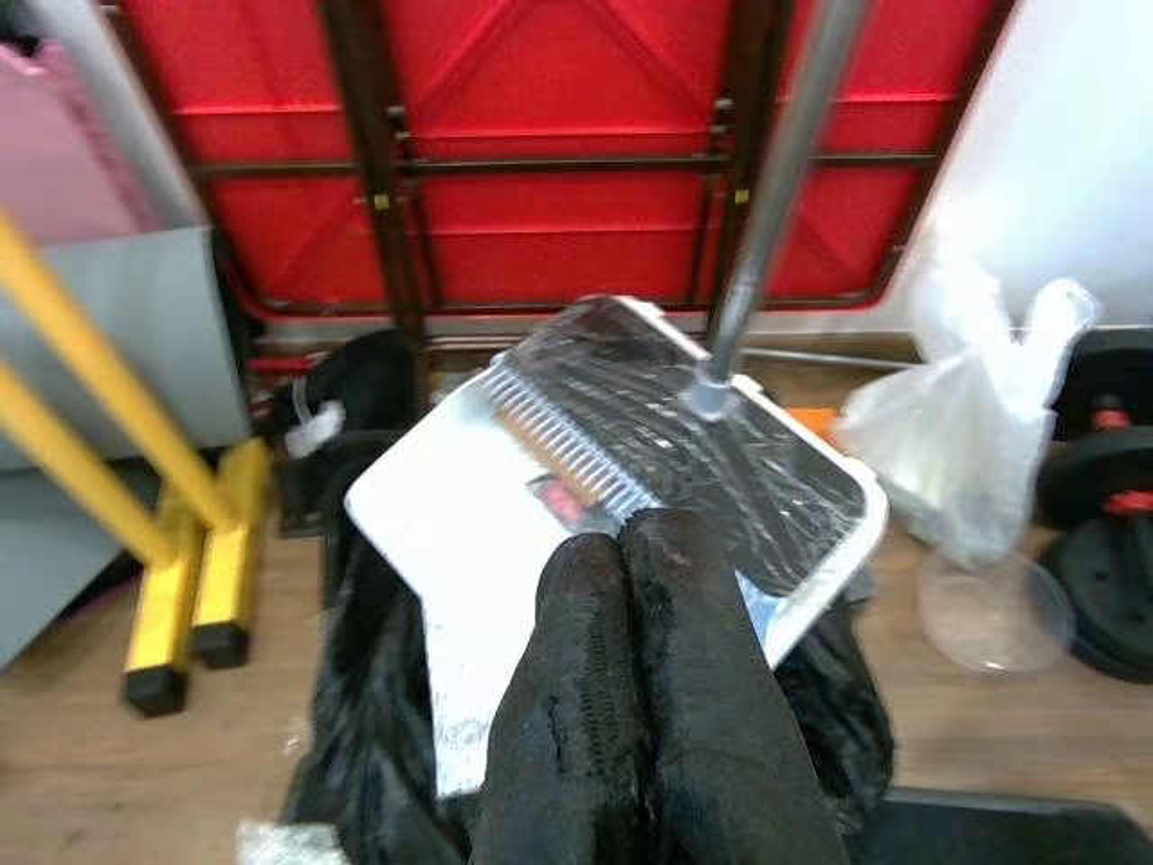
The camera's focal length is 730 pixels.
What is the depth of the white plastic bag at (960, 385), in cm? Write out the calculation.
Actual span ≈ 34.5 cm
Opposite edges: (912, 530), (997, 279)
Span in pixels = √((997 - 912)² + (530 - 279)²) = 265 px
Distance from the camera = focal length × actual span / span in pixels = 730 × 34.5 / 265 = 95.0 cm
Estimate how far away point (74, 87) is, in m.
0.790
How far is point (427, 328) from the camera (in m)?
1.017
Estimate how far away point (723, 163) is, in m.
0.804
